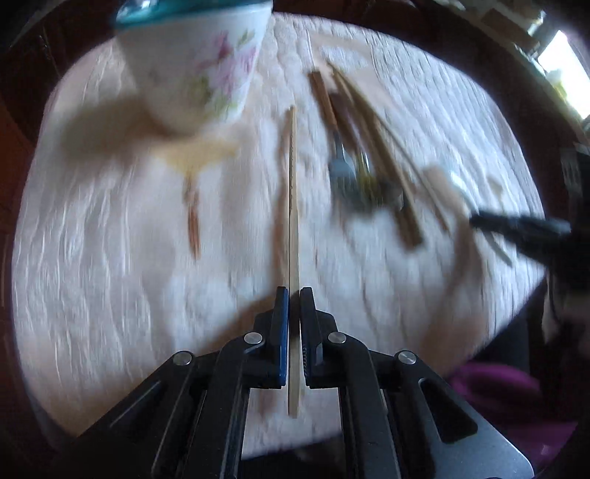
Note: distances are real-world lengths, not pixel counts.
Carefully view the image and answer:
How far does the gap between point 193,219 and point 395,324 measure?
0.507 ft

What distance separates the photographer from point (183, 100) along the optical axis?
0.400 ft

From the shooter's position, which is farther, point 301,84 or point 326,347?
point 301,84

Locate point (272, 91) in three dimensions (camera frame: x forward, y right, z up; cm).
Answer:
(19.5, -2.0, 15.3)

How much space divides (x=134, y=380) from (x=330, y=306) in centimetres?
13.7

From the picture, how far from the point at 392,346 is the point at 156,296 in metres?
0.16

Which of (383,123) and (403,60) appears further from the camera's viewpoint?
(403,60)

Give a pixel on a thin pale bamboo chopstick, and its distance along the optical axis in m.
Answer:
(293,206), 0.155 m

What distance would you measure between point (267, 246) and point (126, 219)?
10.3cm

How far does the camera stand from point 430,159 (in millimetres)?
208

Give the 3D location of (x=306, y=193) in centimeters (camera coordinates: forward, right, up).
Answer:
(16.1, 1.1, 3.4)

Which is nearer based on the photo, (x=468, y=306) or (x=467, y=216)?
(x=468, y=306)

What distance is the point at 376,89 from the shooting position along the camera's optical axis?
0.760 ft

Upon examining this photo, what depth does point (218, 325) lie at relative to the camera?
120 mm

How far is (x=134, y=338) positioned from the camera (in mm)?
106

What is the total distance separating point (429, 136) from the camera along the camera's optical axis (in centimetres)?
22.4

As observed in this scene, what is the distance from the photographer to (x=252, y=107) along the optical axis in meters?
0.18

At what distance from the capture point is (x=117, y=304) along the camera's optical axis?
11.0 centimetres
